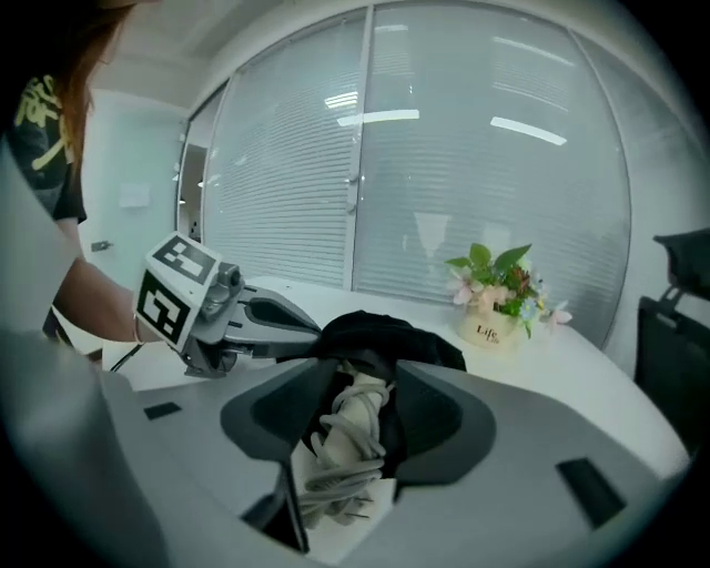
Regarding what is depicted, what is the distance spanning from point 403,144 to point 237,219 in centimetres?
81.7

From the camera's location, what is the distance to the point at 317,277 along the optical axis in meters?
0.614

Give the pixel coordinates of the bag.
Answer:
(382, 330)

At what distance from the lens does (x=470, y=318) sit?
0.289 metres

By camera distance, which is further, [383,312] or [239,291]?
[383,312]

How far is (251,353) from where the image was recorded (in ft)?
0.464

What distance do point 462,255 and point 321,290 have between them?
458 mm

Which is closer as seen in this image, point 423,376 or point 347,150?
point 423,376

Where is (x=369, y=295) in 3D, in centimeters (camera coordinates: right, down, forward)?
(4.1, 5.2, 53.5)

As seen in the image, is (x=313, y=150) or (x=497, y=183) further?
(x=313, y=150)

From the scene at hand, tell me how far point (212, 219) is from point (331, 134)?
0.885 metres

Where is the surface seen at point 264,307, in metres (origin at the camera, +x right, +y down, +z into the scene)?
(-0.113, 0.035, 0.188)

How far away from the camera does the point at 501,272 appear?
0.773ft

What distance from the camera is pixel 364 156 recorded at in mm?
469

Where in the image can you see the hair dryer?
(353, 419)

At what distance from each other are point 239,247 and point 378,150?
2.576 ft

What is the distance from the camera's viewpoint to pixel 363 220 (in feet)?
1.698

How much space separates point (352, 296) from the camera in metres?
0.516

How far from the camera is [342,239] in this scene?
0.551 m
